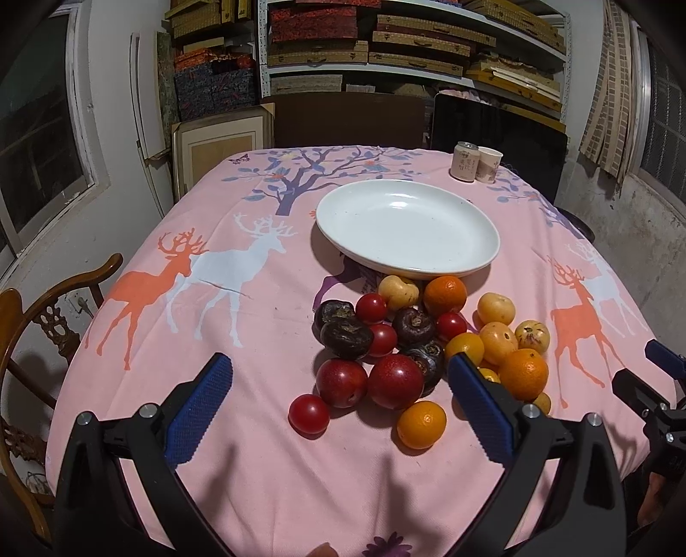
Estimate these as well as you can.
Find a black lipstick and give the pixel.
not in frame
Is the distance from the camera to the spot at (x=301, y=70) smaller than the distance from the camera to the spot at (x=305, y=184)? Reply YES or NO.
NO
depth check: the spot at (x=212, y=252) vs the spot at (x=333, y=431), which is farther
the spot at (x=212, y=252)
Point to the empty white plate.
(x=407, y=227)
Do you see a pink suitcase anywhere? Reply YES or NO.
NO
